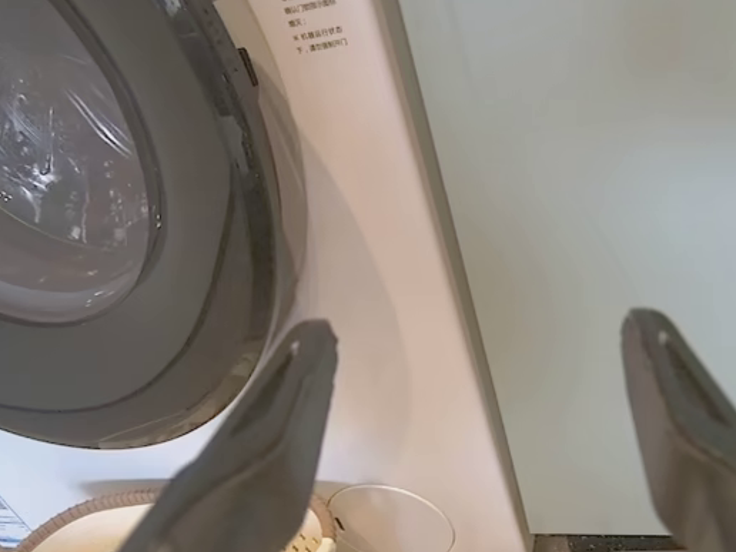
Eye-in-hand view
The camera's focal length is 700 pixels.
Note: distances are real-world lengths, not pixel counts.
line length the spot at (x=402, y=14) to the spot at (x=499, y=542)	43 centimeters.
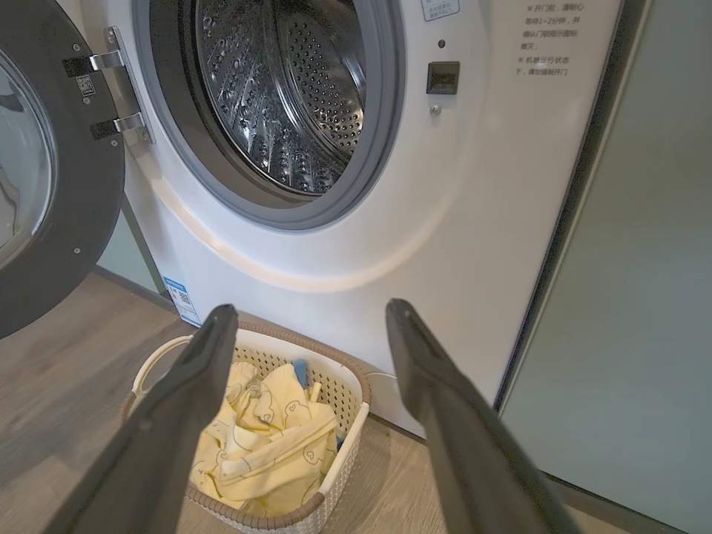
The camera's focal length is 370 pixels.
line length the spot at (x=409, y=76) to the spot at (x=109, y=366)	76 centimeters.
